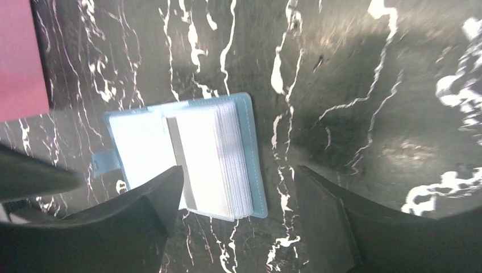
The arm's lateral step to align the jaws with the blue case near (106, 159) is 149 millimeters to the left.
The blue case lies ahead of the gripper tips, along the gripper axis, by 80 millimeters.
